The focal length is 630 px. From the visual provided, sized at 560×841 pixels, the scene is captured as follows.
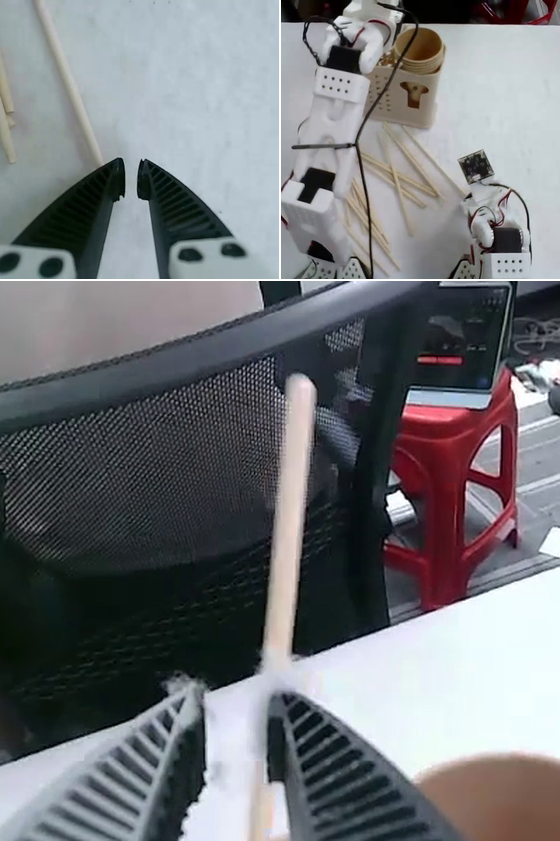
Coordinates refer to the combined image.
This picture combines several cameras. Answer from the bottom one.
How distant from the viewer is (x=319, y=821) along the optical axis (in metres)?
0.091

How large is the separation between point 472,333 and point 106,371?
0.999m

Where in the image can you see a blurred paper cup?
(536,836)

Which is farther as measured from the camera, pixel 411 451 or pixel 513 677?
pixel 411 451

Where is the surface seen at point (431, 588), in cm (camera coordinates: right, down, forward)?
(32.6, 5.8, 138.9)

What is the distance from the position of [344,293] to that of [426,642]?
23.3 centimetres

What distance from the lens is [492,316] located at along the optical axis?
120.0 cm

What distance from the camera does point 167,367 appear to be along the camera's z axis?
404 mm

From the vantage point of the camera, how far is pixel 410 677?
15.87 inches

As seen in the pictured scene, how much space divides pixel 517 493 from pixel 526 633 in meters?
1.367

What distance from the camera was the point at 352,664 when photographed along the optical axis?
1.367ft

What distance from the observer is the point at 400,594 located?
147.0cm

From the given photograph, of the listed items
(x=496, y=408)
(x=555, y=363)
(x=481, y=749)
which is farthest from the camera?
(x=555, y=363)

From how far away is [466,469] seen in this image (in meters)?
1.256

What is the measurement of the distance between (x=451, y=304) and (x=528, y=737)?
1.063 meters

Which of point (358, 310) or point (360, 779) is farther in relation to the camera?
point (358, 310)

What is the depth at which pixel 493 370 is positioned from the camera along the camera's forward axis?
1.223 meters

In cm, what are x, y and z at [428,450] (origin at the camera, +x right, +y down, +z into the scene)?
(28.1, -21.0, 123.2)
